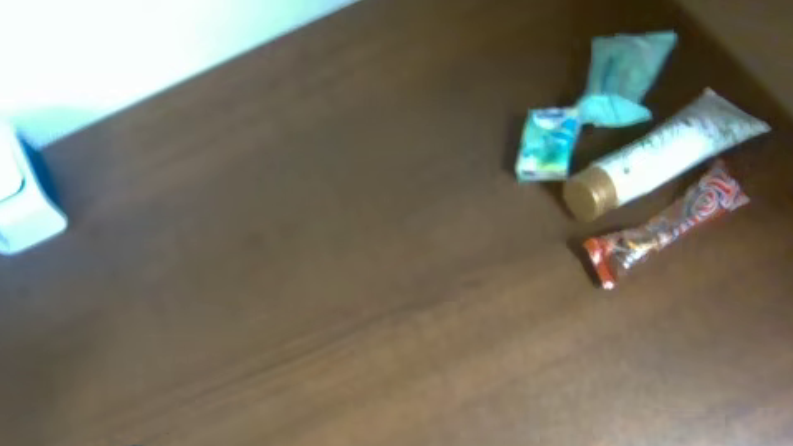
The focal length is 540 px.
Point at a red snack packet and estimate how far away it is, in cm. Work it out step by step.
Pixel: (616, 249)
Edges: (595, 266), (734, 179)
Size in the image = √((734 - 595)² + (266 - 179)²) = 164 px
Actual size ≈ 16.0 cm
Depth = focal length × actual size / size in the image = 540 × 16.0 / 164 = 52.7 cm
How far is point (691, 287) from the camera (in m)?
0.515
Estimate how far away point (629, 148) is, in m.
0.527
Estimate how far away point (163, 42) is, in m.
0.650
